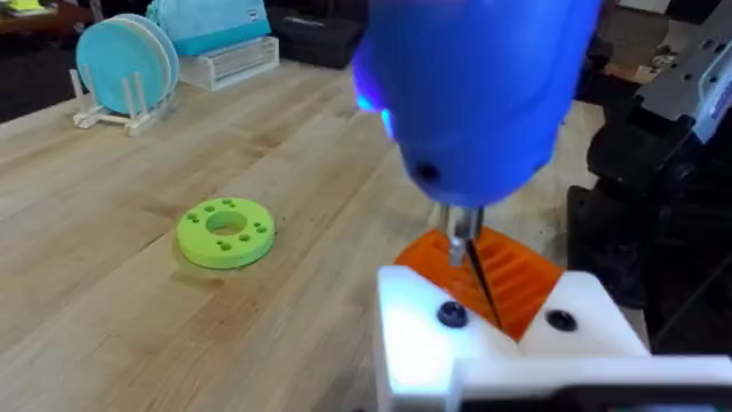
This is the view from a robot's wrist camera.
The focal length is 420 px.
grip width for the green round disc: 3.4 inches
